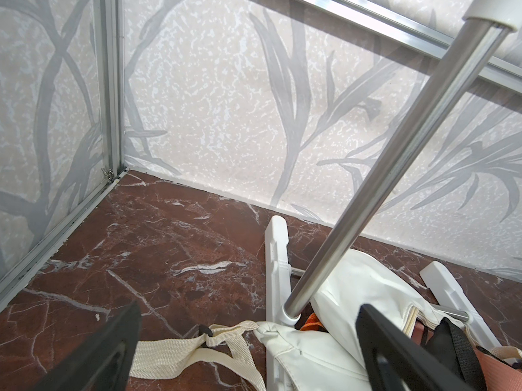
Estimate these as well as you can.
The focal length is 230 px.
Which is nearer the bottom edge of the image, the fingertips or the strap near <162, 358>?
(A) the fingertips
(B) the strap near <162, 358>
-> (B)
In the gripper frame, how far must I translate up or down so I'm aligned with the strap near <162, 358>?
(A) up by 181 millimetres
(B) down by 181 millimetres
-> (B)
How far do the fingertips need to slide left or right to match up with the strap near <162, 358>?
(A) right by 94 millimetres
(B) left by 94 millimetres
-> (B)
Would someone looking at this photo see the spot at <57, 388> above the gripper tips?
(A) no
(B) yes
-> (A)
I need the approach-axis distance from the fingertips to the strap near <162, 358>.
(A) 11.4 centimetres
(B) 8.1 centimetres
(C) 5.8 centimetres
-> (B)
